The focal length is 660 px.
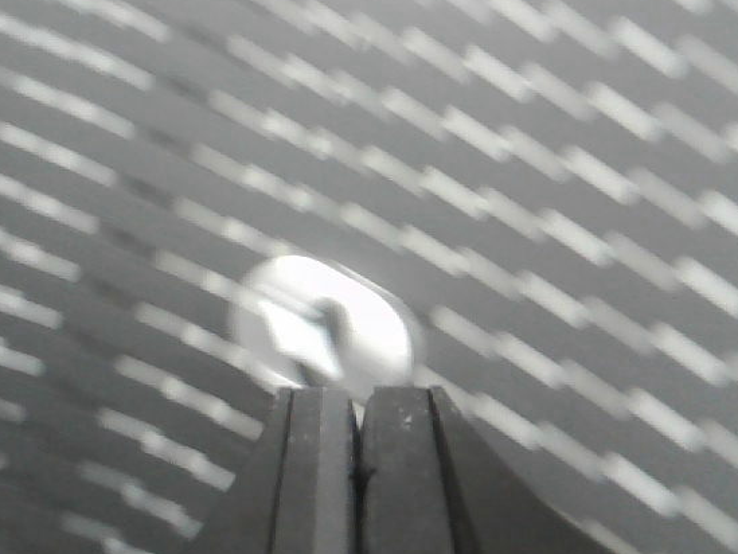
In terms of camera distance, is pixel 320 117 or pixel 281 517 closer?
pixel 281 517

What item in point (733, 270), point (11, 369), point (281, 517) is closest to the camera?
point (281, 517)

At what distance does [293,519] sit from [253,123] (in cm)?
13.5

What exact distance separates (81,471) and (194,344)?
5.2 cm

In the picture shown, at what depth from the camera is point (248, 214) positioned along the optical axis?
0.628 ft

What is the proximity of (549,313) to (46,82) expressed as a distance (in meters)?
0.158

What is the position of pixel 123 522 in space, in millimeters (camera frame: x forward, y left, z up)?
(199, 72, -72)

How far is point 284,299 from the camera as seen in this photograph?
0.598ft

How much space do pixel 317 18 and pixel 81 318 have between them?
0.111 meters

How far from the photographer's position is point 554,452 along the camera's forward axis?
17.5cm

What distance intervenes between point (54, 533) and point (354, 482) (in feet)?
0.508

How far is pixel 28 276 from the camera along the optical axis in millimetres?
196

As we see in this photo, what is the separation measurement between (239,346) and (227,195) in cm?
4.4

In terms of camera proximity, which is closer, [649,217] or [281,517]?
[281,517]

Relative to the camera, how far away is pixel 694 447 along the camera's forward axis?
0.166m

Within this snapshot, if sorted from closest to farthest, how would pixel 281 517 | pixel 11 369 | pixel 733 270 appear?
pixel 281 517 → pixel 733 270 → pixel 11 369

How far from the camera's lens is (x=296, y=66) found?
0.183 meters

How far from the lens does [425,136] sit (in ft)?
0.590

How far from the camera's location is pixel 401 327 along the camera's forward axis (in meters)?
0.175

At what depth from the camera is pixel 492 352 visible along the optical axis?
0.176 m

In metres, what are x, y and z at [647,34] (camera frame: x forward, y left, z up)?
(0.168, -0.070, 0.061)

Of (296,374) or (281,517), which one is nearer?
(281,517)

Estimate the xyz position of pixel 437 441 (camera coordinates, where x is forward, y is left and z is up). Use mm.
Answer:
(95, -10, -23)
